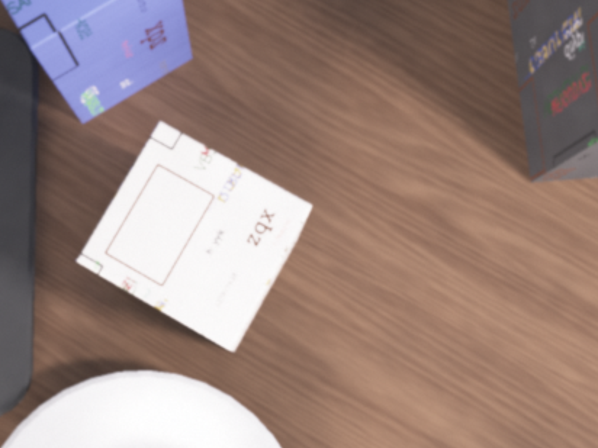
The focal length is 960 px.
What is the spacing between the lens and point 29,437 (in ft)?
1.61

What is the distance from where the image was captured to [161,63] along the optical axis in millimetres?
524

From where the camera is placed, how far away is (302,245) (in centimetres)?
53.7

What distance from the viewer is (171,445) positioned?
51.4 centimetres

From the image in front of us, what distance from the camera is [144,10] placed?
17.39 inches

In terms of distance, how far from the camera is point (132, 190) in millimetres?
409

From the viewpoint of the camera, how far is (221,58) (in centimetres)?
55.0

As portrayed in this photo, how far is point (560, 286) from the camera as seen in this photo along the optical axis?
0.54m

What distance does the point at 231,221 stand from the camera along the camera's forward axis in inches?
16.11
